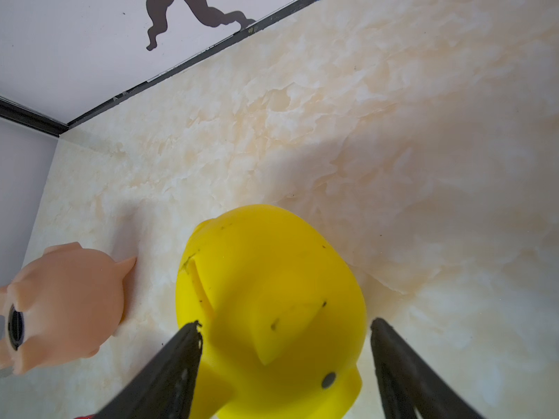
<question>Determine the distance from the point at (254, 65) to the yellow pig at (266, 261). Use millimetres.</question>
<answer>258 mm</answer>
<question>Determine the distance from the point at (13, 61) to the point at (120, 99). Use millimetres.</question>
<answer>182 mm</answer>
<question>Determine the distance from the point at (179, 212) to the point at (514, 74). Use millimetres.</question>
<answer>326 mm</answer>
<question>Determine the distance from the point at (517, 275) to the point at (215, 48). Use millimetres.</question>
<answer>426 mm</answer>
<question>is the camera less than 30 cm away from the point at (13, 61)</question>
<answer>no</answer>
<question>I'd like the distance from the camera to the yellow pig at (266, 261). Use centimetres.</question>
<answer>9.6 cm</answer>
